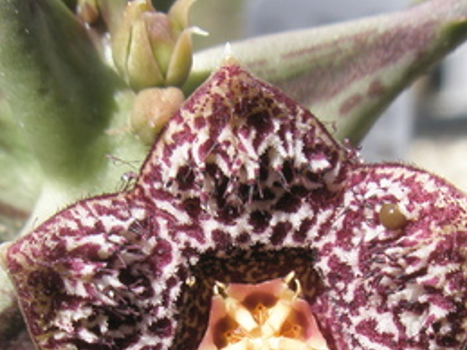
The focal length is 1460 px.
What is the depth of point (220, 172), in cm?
8.4
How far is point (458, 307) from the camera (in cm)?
8.3
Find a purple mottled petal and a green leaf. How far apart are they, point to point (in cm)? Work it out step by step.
Purple mottled petal: at (242, 148), depth ≈ 8.3 cm
Green leaf: at (366, 53), depth ≈ 9.0 cm
Gap in the image plane ≈ 1.0 cm
Depth gap = 9.0 − 8.3 = 0.7 cm
Total distance = √(gap in the image plane² + depth gap²) = √(1.0² + 0.7²) = 1.2 cm
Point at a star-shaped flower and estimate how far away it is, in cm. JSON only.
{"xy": [258, 322], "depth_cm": 8.9}
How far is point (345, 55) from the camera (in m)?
0.090
